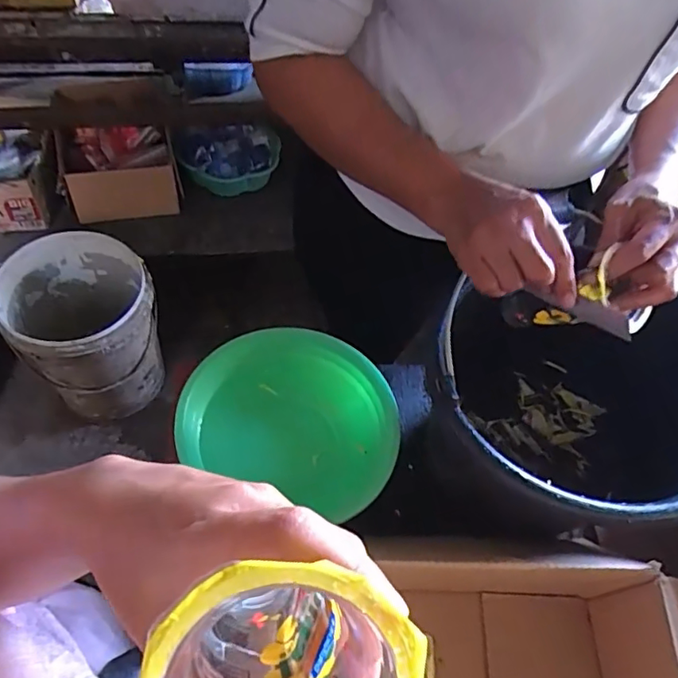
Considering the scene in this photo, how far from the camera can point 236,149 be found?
1.367 m

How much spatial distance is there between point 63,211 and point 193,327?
15.76 inches

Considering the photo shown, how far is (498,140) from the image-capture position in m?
0.513

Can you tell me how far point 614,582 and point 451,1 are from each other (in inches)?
21.20

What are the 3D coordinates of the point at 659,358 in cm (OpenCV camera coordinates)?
(34.7, 2.4, 60.6)

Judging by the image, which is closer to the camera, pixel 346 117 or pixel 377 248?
pixel 346 117

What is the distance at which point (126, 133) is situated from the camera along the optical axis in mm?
1337

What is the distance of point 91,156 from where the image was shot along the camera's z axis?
1279mm

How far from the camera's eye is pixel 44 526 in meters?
0.237

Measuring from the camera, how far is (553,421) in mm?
615

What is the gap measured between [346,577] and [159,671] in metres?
0.054

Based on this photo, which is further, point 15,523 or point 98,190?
point 98,190

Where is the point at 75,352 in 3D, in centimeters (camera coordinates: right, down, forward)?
(-51.9, 2.9, 105.6)

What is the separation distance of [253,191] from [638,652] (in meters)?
1.218

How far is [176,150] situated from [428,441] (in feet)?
3.210

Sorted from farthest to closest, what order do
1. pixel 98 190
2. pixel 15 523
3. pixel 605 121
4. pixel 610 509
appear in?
pixel 98 190
pixel 605 121
pixel 610 509
pixel 15 523

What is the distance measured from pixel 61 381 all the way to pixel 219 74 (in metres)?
1.113

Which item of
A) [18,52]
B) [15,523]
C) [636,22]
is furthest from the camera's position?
[18,52]

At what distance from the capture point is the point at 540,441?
60.2cm

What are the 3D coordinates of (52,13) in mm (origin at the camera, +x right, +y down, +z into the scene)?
(-469, -527, 925)

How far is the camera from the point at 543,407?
0.622 metres

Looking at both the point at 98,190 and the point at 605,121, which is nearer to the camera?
the point at 605,121

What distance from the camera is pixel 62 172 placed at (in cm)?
116.0
